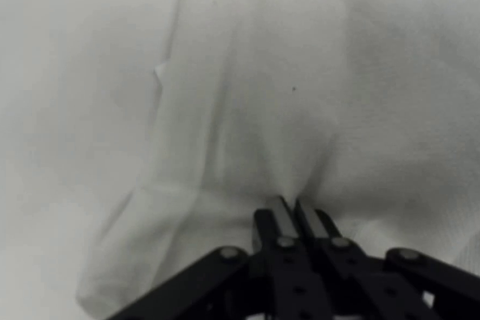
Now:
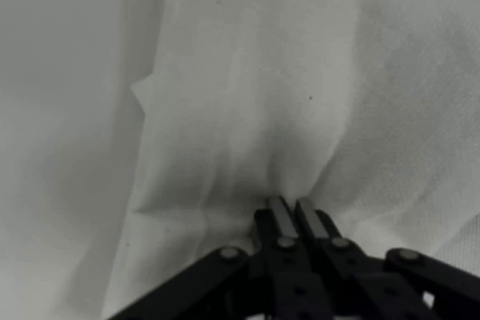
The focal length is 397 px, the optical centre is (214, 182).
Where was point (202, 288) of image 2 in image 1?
on the gripper
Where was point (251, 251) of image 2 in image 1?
moved
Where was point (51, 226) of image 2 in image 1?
out of view
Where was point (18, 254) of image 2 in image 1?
out of view
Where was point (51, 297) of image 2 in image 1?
out of view
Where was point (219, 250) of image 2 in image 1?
on the gripper
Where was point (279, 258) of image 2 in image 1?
on the gripper
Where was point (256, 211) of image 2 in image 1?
moved
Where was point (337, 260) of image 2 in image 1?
on the gripper
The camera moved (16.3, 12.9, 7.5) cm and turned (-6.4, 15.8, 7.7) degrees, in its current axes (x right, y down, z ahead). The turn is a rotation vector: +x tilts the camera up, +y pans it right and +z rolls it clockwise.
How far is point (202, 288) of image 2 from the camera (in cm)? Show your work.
Same point in image 1: it moves with the camera, so can't triangulate
Depth ≈ 10.4 cm
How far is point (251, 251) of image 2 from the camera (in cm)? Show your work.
Same point in image 1: it moved, so can't triangulate
Depth ≈ 16.7 cm
